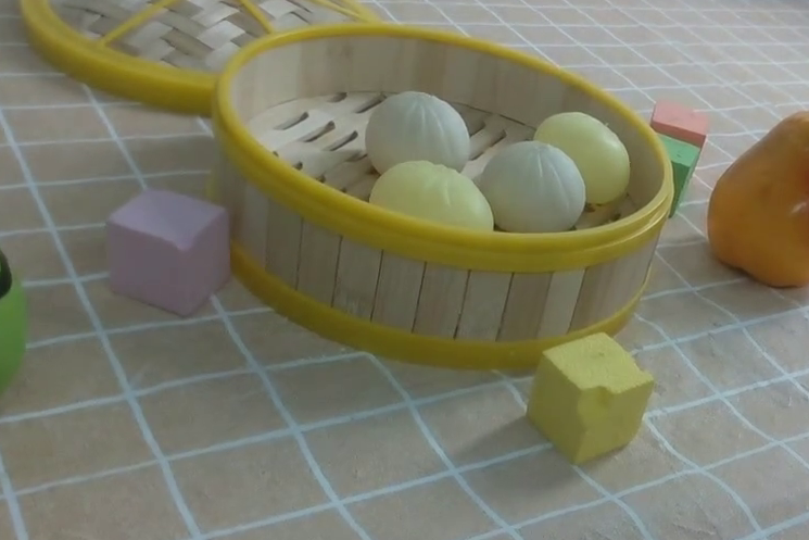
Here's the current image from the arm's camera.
Q: Which is further into the scene, the coral block seen at (675, 120) or the purple block seen at (168, 230)?
A: the coral block
Q: Between the yellow block seen at (589, 399) and the coral block seen at (675, 120), what's the distance? A rough figure will do.
A: 29 cm
Q: Teleop here, how wide is the purple block seen at (168, 230) so I can set the jaws? A rough figure will do.
A: 5 cm
Q: How about the yellow block seen at (589, 399), does it exceed 9 cm across? Write 1 for yes and 0 for no.
A: 0
Q: Depth of the yellow block seen at (589, 399) from the viewer? A rough figure will do.
A: 39 cm
